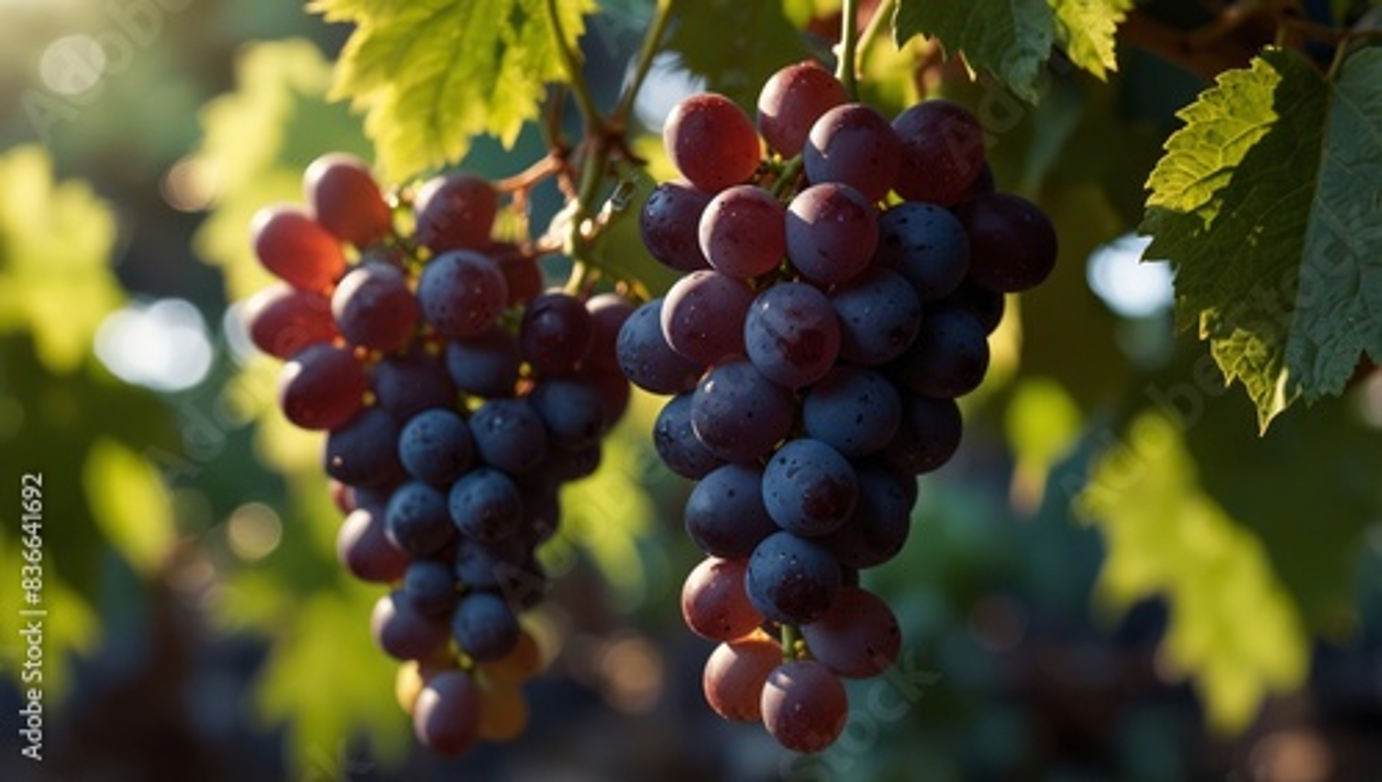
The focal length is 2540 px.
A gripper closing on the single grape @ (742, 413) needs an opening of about 1.9 cm.
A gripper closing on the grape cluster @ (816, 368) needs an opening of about 6.8 cm.
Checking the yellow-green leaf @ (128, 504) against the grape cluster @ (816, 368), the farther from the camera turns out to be the yellow-green leaf.
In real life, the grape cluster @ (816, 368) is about 12.4 cm long.
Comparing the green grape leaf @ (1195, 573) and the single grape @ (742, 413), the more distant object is the green grape leaf.
